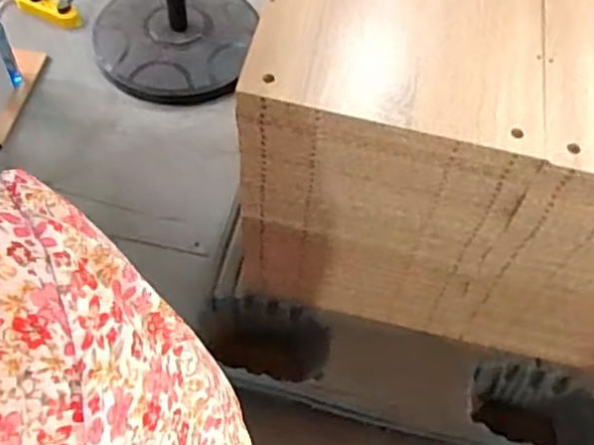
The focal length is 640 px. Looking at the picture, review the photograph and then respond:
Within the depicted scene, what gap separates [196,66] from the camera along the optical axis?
4.989 feet

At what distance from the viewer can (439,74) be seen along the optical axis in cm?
75.3

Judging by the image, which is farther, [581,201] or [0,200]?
[581,201]

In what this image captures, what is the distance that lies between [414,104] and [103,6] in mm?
1142

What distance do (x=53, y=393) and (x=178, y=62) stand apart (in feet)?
4.728

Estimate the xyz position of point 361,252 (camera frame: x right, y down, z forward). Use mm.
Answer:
(95, 45, 944)

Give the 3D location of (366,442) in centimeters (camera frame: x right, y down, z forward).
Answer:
(12.6, 40.4, 117.2)

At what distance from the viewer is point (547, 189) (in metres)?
0.743

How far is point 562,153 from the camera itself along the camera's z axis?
0.719 m

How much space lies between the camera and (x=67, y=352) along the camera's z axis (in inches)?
6.74

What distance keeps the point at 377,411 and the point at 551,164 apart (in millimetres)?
521

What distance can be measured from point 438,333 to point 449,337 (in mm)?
21

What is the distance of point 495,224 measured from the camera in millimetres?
828

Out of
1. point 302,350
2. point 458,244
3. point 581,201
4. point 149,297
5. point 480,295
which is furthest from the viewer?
point 302,350

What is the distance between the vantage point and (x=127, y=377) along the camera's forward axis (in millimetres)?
189

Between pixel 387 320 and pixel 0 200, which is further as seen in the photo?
pixel 387 320

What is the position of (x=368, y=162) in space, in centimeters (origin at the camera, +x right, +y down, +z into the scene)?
(8.6, -7.3, 77.1)

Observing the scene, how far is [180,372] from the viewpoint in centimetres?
22.1

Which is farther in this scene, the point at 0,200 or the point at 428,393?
the point at 428,393

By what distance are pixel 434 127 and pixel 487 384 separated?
636 millimetres

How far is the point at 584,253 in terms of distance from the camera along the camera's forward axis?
83.9 centimetres

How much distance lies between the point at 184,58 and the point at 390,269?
833 millimetres

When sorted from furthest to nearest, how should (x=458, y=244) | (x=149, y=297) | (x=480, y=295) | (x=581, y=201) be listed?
1. (x=480, y=295)
2. (x=458, y=244)
3. (x=581, y=201)
4. (x=149, y=297)
